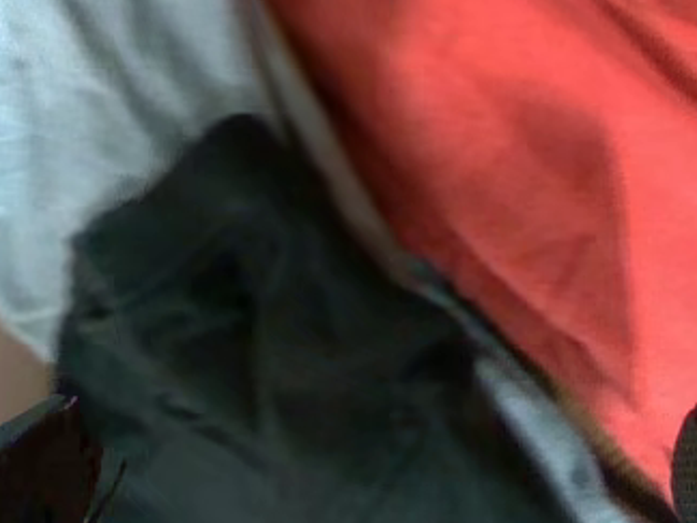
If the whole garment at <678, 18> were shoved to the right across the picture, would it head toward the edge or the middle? The edge
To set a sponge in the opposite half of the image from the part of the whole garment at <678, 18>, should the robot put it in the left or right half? Left
